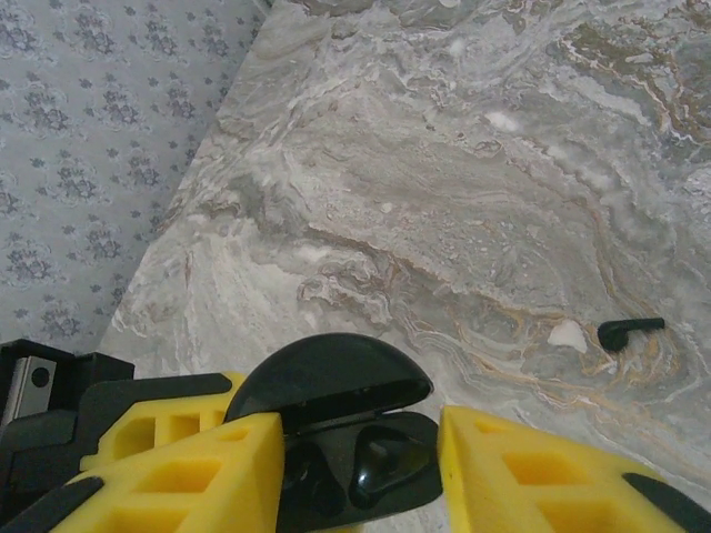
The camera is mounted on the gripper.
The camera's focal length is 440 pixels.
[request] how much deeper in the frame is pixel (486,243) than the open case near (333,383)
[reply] 0.221 m
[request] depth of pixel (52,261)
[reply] 0.547 m
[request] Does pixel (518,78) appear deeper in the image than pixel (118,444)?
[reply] yes
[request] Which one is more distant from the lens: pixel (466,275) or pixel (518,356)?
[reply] pixel (466,275)
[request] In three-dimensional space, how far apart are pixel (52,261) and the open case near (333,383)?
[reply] 0.598 m
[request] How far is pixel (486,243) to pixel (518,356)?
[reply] 0.084 m
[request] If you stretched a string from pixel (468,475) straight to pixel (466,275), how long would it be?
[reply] 0.245 m
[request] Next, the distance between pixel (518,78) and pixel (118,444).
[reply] 0.366 m
